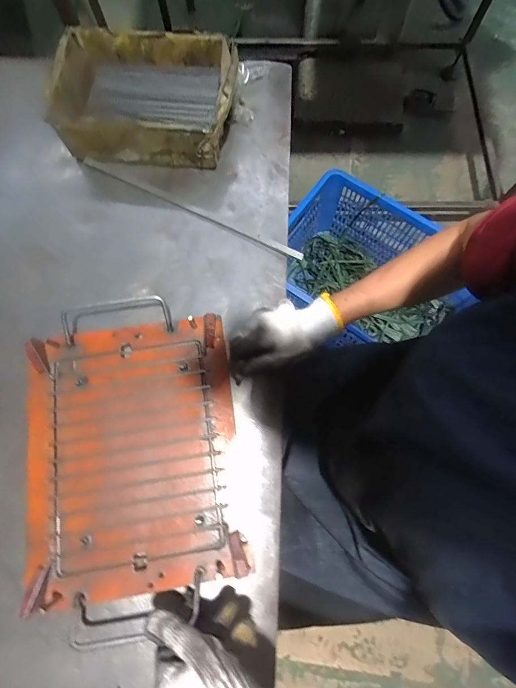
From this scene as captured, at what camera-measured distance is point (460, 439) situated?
258 millimetres

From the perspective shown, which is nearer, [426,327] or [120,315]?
[120,315]

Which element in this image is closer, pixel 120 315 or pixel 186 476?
pixel 186 476

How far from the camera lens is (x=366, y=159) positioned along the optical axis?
4.312 feet

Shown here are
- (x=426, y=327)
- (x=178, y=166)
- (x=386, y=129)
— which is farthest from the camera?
(x=386, y=129)

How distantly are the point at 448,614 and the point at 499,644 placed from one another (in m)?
0.040

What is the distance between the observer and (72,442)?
41.5 centimetres

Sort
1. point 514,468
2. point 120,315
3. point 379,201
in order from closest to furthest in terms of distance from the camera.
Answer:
1. point 514,468
2. point 120,315
3. point 379,201

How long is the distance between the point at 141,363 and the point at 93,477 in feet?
0.470

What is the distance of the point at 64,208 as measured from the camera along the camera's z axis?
50.8 cm

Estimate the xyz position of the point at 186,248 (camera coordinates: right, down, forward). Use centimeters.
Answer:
(-10.3, -13.7, 49.7)

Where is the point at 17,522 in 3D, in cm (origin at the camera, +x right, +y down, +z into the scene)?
(-27.3, 20.3, 39.5)

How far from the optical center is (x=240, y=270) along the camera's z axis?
49.3 centimetres

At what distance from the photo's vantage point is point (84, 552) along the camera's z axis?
0.386 meters

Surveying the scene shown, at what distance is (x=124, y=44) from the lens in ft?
1.692

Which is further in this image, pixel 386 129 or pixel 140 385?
pixel 386 129

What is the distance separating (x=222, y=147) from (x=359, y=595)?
657mm

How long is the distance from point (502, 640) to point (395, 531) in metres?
0.098

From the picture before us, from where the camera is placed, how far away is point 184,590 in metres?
0.386

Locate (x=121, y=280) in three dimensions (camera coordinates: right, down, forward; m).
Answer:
(-0.190, -0.089, 0.484)

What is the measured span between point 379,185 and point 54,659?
1.559 m

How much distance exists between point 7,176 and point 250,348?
475 millimetres

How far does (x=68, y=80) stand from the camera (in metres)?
0.488
